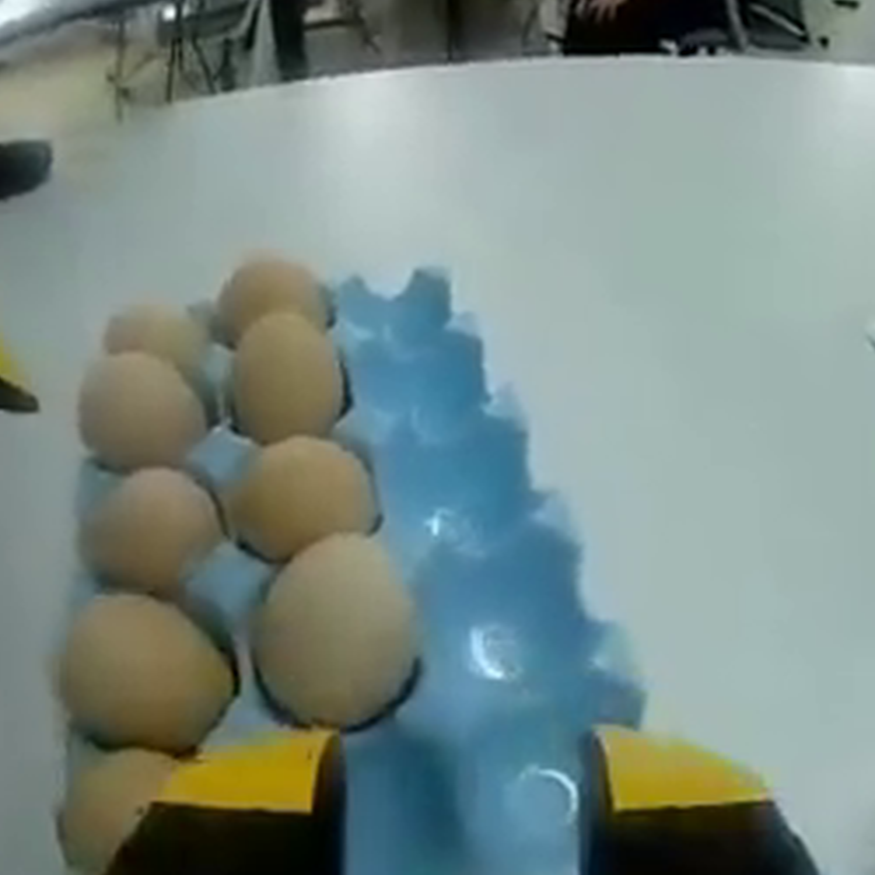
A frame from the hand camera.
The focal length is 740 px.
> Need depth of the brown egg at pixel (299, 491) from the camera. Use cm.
19.1 cm
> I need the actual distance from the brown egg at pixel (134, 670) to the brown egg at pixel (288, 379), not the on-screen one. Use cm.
10.9 cm
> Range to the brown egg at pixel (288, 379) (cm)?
23.4 cm
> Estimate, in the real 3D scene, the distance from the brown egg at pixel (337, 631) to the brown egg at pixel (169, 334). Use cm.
14.2 cm
